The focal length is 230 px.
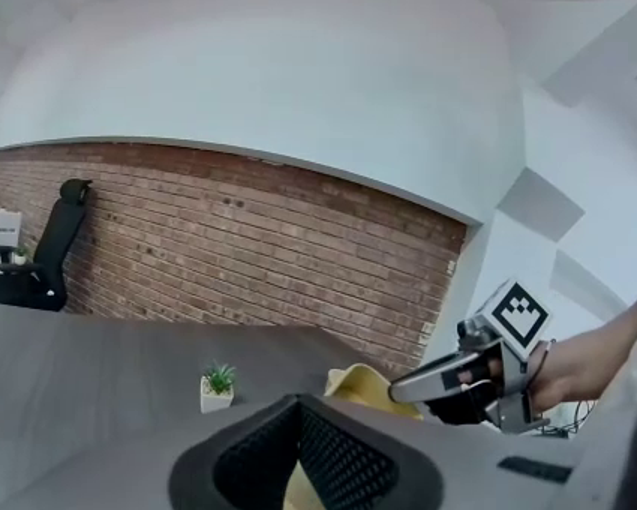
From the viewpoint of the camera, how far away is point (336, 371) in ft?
1.68

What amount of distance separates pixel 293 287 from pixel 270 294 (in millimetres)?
113

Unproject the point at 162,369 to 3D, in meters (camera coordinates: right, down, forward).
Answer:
(-0.306, 0.222, 0.347)

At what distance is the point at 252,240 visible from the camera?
1.03 metres

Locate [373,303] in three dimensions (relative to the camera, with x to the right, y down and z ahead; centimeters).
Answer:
(25.7, 22.0, 101.5)

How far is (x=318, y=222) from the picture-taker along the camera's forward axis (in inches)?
40.60

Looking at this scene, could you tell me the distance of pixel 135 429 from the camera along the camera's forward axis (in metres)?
0.20

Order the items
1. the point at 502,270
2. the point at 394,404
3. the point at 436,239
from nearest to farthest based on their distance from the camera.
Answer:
the point at 394,404 < the point at 502,270 < the point at 436,239

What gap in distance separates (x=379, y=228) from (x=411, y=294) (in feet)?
1.10

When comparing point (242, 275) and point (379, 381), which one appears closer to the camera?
point (379, 381)

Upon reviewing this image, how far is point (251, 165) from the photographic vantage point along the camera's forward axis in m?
1.04

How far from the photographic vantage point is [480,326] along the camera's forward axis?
23.0 cm

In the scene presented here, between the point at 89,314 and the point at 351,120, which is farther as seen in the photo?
the point at 89,314

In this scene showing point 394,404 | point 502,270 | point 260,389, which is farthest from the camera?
point 502,270

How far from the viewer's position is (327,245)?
102.7 cm

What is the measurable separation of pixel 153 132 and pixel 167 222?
478mm

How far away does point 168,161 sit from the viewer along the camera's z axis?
3.449 ft

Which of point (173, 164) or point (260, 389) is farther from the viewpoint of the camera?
point (173, 164)

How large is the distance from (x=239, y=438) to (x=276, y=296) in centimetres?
98.7

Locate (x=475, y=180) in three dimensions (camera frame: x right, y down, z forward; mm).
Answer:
(678, -331, 883)

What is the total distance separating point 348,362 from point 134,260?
48.74 inches

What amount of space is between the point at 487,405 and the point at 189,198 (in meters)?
1.29

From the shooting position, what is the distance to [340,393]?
23.5 cm
